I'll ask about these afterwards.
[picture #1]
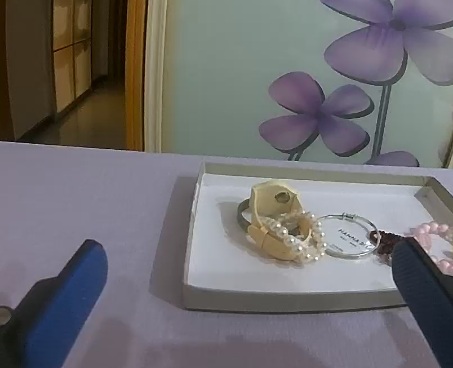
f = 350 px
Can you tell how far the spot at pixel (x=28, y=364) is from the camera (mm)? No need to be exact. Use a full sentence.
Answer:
The z-distance from the camera to the spot at pixel (x=28, y=364) is 62 millimeters.
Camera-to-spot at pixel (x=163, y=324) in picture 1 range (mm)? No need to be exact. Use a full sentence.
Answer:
Measured from the camera, the spot at pixel (x=163, y=324) in picture 1 is 227 millimeters away.
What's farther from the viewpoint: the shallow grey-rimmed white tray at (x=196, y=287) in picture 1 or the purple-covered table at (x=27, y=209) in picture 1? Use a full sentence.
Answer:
Between the shallow grey-rimmed white tray at (x=196, y=287) in picture 1 and the purple-covered table at (x=27, y=209) in picture 1, the one lying at greater depth is the purple-covered table.
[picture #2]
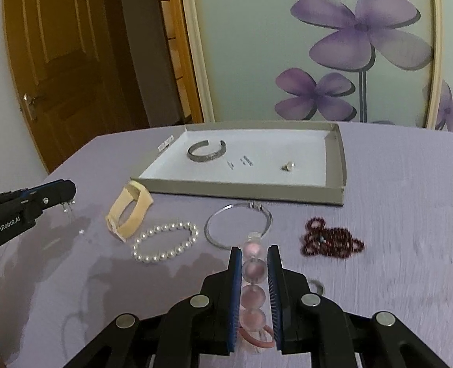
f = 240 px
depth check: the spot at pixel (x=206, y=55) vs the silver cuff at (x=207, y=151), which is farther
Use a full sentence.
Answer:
Of the spot at pixel (x=206, y=55) and the silver cuff at (x=207, y=151), the one sitting further away is the spot at pixel (x=206, y=55).
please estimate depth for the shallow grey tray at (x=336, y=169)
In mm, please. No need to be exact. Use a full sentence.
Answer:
The z-distance from the camera to the shallow grey tray at (x=336, y=169) is 298 millimeters.
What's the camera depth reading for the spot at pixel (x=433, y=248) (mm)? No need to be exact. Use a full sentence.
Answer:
The depth of the spot at pixel (x=433, y=248) is 174 millimeters.
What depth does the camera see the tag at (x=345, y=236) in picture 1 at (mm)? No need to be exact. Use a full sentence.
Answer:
The distance from the camera to the tag at (x=345, y=236) in picture 1 is 324 millimeters.
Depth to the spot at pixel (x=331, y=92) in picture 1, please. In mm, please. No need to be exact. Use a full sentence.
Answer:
The spot at pixel (x=331, y=92) in picture 1 appears at a camera distance of 754 millimeters.
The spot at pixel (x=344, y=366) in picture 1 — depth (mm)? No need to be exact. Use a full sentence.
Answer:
The depth of the spot at pixel (x=344, y=366) in picture 1 is 199 millimeters.
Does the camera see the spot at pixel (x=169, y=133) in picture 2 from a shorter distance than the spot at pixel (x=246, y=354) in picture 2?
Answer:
no
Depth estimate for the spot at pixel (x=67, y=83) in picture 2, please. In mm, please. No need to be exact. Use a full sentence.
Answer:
The distance between the lens and the spot at pixel (x=67, y=83) in picture 2 is 1170 millimeters.
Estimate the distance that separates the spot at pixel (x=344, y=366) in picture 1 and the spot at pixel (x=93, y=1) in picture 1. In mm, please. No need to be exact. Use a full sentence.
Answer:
The spot at pixel (x=344, y=366) in picture 1 and the spot at pixel (x=93, y=1) in picture 1 are 3638 millimeters apart.
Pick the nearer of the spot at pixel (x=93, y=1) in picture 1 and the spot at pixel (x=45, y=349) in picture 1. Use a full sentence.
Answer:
Measured from the camera, the closer of the spot at pixel (x=93, y=1) in picture 1 and the spot at pixel (x=45, y=349) in picture 1 is the spot at pixel (x=45, y=349) in picture 1.
